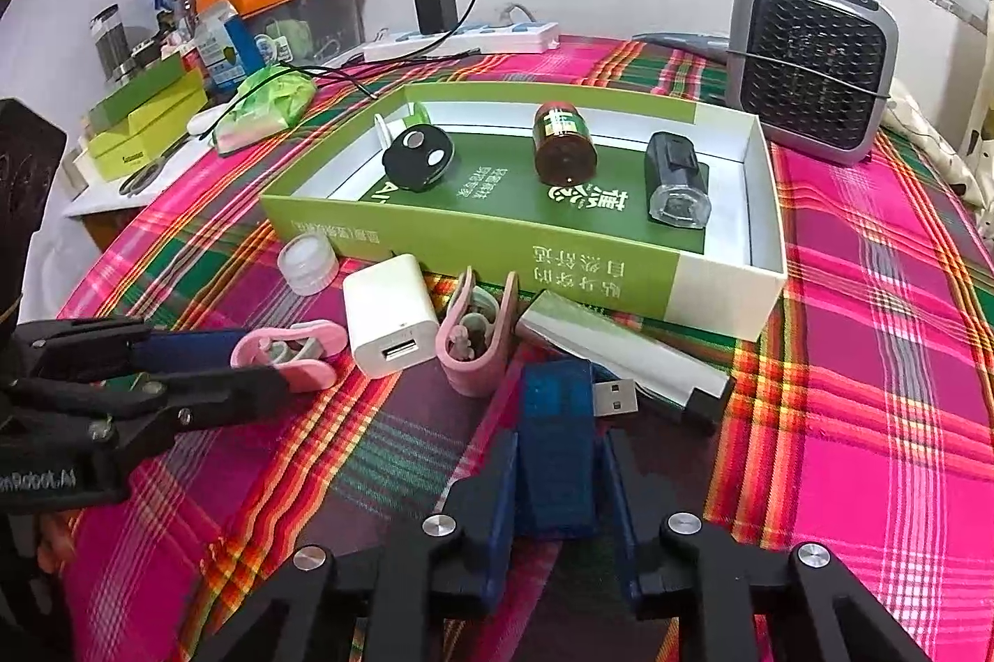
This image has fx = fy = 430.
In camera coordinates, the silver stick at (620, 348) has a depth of 13.9 cm.
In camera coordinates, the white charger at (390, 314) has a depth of 13.9 cm.
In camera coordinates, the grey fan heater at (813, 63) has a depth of 19.5 cm.
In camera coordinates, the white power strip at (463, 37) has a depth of 40.4 cm.
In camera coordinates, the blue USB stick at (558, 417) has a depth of 11.7 cm.
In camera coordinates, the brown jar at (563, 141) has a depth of 19.3 cm.
